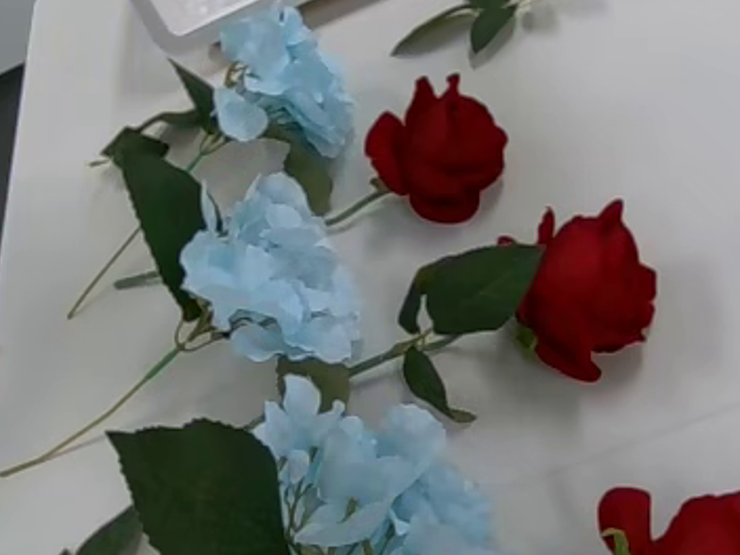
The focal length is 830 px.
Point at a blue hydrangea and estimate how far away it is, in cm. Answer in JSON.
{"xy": [274, 274], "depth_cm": 45.2}
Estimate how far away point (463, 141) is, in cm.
50.6
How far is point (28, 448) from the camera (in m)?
0.578
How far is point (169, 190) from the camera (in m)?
0.467
